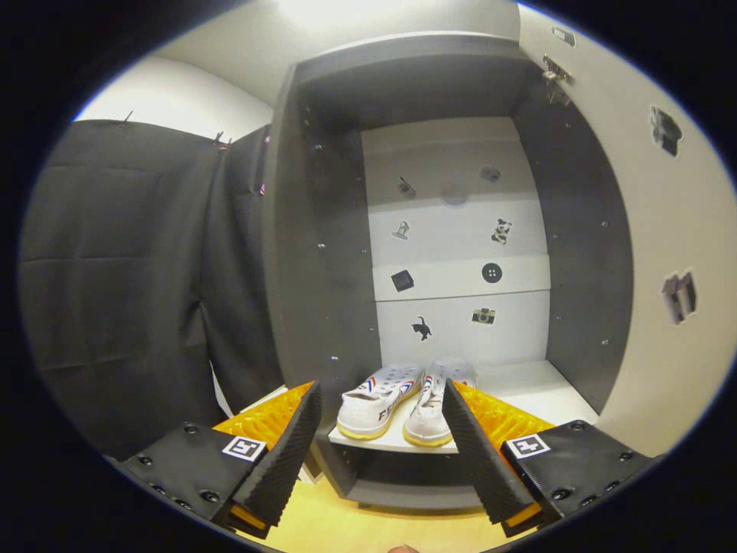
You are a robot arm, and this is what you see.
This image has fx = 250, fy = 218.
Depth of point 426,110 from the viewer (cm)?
~39.2 centimetres
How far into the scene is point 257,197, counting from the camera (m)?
~0.652 metres
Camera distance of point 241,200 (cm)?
~66.4 centimetres
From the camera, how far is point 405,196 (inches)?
~18.6 inches
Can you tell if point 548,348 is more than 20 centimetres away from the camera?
yes
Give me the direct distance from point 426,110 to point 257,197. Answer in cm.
~51.9 centimetres
